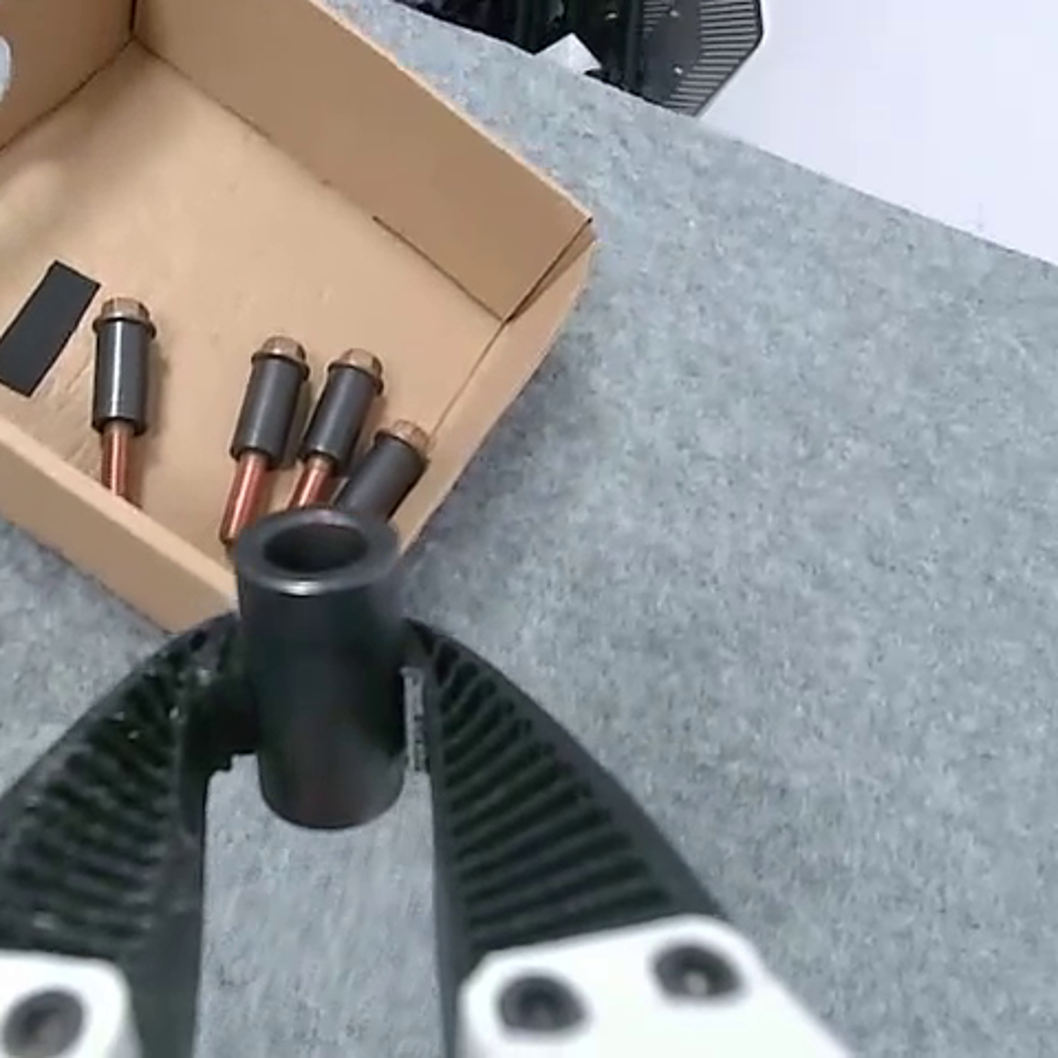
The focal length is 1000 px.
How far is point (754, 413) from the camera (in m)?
0.416
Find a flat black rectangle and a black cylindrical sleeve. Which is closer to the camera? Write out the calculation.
Flat black rectangle: at (42, 329), depth ≈ 33.0 cm
Black cylindrical sleeve: at (327, 682), depth ≈ 12.0 cm
Compare the depths: 12.0 < 33.0
Closer: black cylindrical sleeve
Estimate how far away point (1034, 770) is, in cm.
40.9
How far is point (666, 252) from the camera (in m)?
0.428
